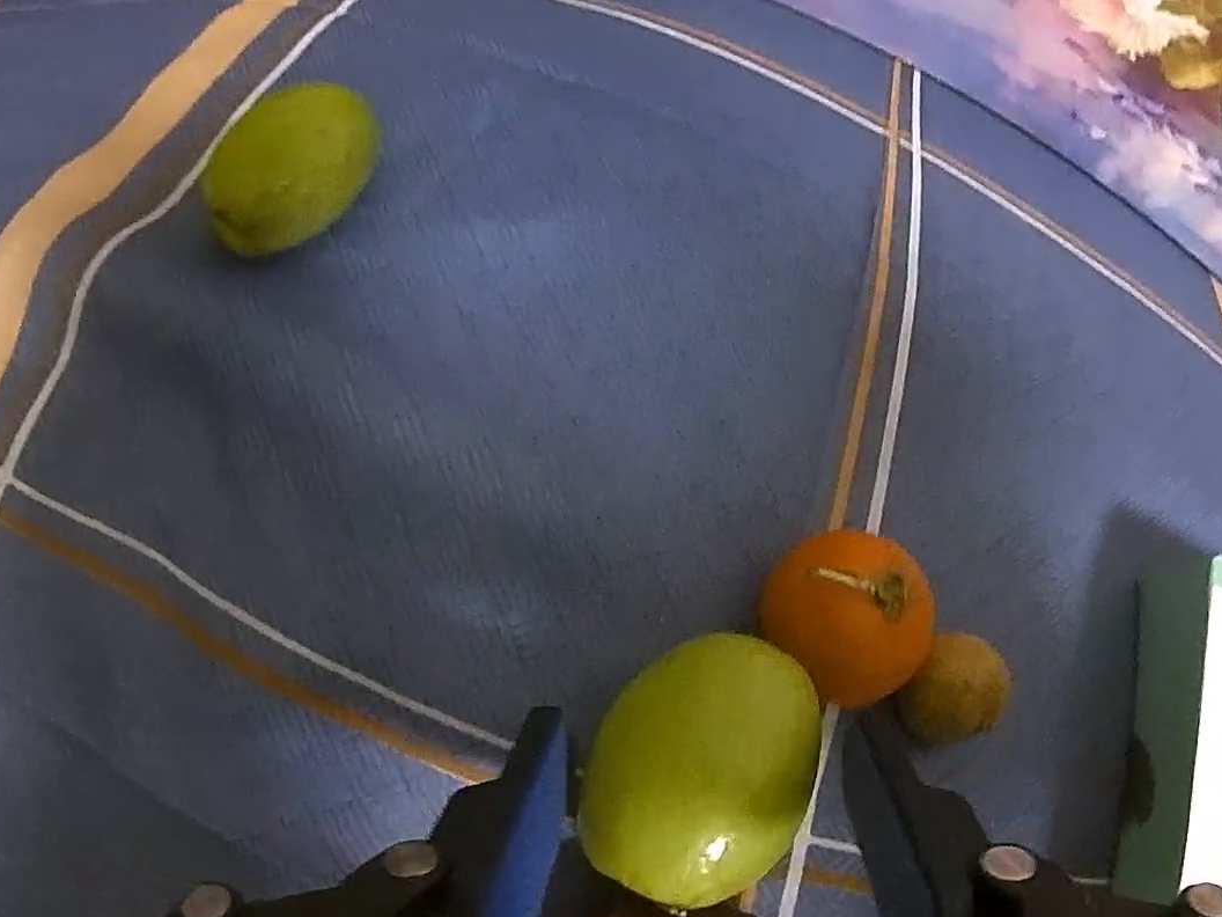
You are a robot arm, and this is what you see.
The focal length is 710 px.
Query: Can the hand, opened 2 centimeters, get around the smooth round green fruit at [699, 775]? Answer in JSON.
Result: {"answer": false}
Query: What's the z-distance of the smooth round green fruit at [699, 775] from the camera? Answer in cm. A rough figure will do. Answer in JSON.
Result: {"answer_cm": 10}
